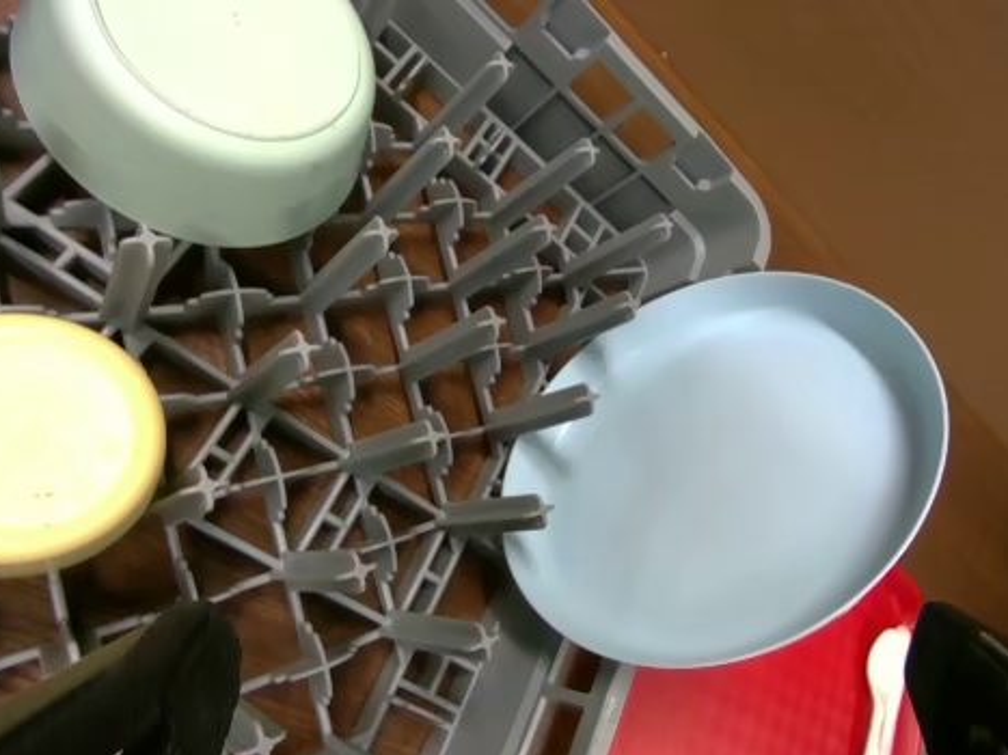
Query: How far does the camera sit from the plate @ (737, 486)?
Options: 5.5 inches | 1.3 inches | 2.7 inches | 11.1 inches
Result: 11.1 inches
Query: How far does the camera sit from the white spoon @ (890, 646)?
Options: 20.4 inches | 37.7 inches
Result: 20.4 inches
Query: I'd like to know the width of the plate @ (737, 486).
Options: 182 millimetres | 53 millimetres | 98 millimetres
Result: 182 millimetres
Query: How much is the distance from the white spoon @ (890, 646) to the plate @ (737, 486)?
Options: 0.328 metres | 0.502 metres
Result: 0.328 metres
